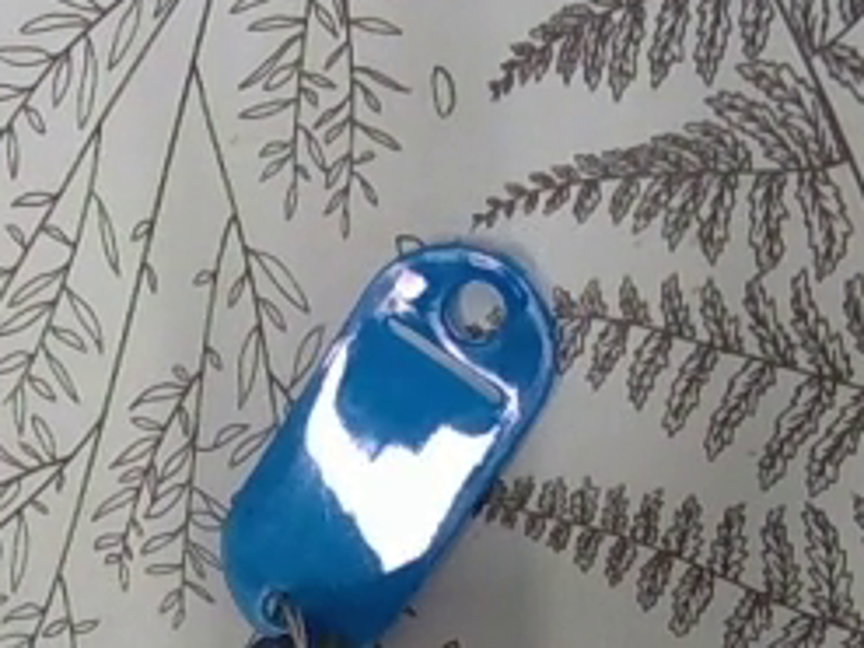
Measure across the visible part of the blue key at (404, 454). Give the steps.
Actual size ≈ 2.3 cm
Opposite edges: (301, 385), (478, 504)
Size in the image = √((478 - 301)² + (504 - 385)²) = 213 px
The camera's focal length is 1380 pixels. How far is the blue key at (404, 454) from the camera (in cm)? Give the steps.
Distance from the camera = focal length × actual size / size in the image = 1380 × 2.3 / 213 = 14.9 cm
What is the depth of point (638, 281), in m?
0.136
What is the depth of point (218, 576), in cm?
16.0
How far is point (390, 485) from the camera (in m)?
0.145
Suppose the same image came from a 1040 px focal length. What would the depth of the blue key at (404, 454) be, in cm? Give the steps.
Distance from the camera = focal length × actual size / size in the image = 1040 × 2.3 / 213 = 11.2 cm
